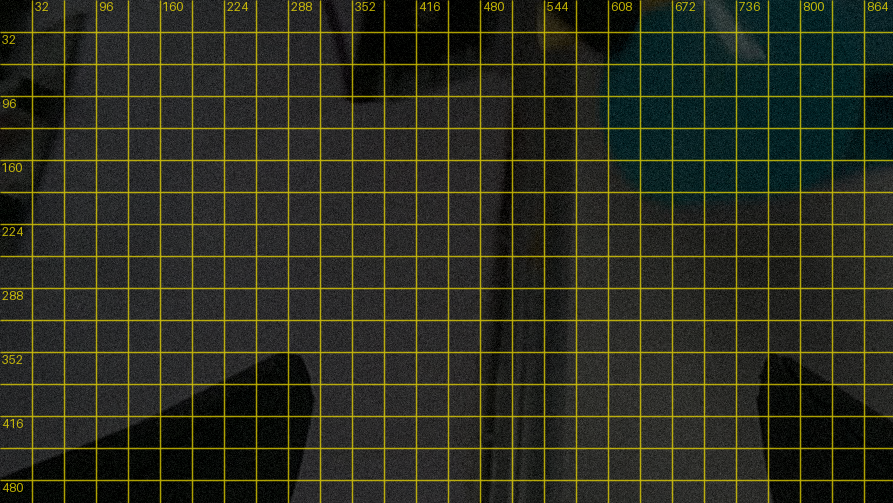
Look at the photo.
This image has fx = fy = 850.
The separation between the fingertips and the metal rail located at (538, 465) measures 21 cm.
